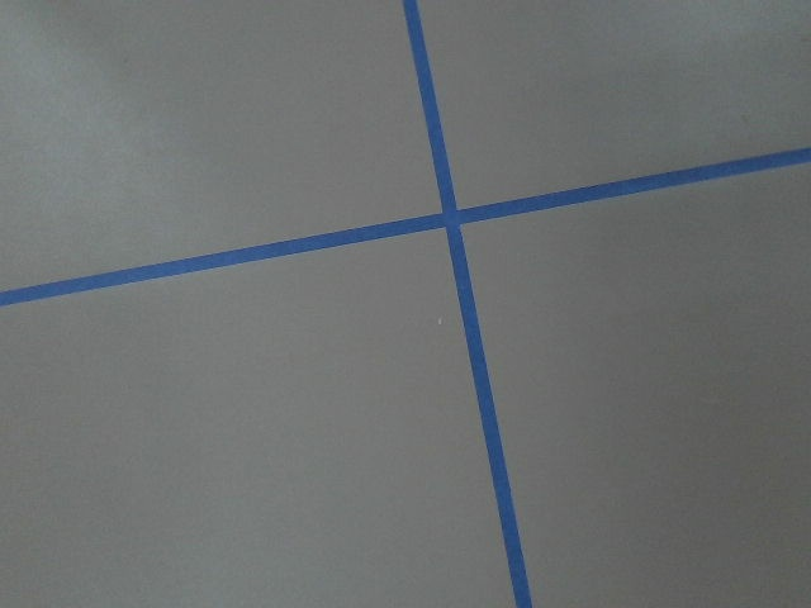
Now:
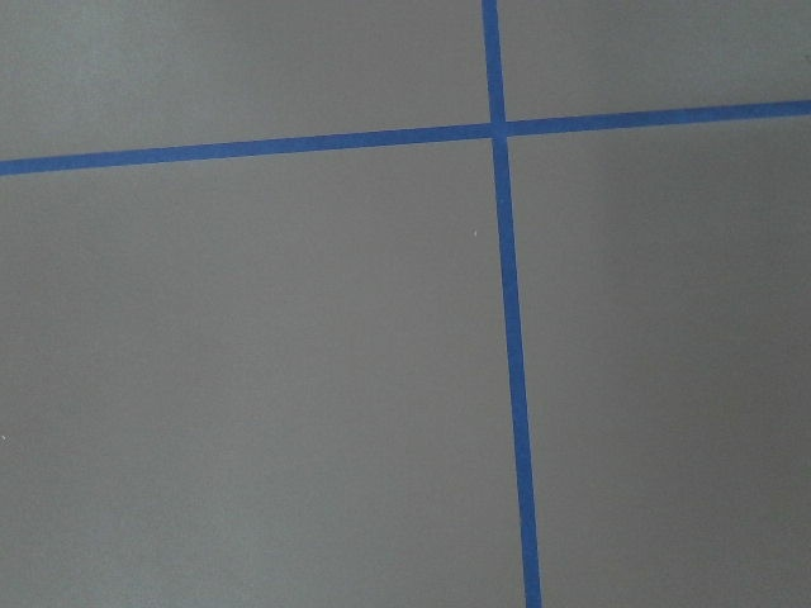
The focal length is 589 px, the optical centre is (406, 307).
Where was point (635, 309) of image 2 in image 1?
[605, 381]
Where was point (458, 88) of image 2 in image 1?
[407, 182]
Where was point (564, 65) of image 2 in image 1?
[508, 150]
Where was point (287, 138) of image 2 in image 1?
[248, 247]
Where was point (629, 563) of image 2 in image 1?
out of view
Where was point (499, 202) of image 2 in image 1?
[459, 287]
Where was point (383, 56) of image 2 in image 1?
[333, 160]
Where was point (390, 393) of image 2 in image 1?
[371, 489]
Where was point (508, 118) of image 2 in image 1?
[459, 207]
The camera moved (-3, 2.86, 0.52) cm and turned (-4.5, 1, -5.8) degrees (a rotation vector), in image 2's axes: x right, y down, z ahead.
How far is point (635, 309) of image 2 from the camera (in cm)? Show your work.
Same point in image 1: (605, 381)
Lens distortion: small
Without the rotation = (605, 381) rotated by (4.5, -1, 5.8) degrees = (586, 353)
Parallax in x = 586 - 635 = -49 px
Pixels from centre = 586 - 406 = 180 px
Depth = (focal length * move right - pixels from centre * move ahead) / parallax = (589 * (-3) - 180 * 0.52) / (-49) = (-1767 - 93.6) / (-49) = -1860.6 / (-49) = 38.0 cm
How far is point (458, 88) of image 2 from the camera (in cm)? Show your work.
Same point in image 1: (407, 182)
Lens distortion: small
Without the rotation = (407, 182) rotated by (4.5, -1, 5.8) degrees = (412, 133)
Parallax in x = 412 - 458 = -46 px
Pixels from centre = 412 - 406 = 6 px
Depth = (focal length * move right - pixels from centre * move ahead) / parallax = (589 * (-3) - 6 * 0.52) / (-46) = (-1767 - 3.12) / (-46) = -1770.12 / (-46) = 38.5 cm
